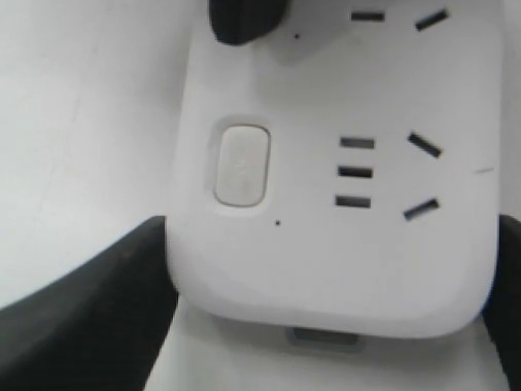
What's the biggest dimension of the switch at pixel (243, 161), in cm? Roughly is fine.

2

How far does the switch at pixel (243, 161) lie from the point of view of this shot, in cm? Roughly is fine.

11

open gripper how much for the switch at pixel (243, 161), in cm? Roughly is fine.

1

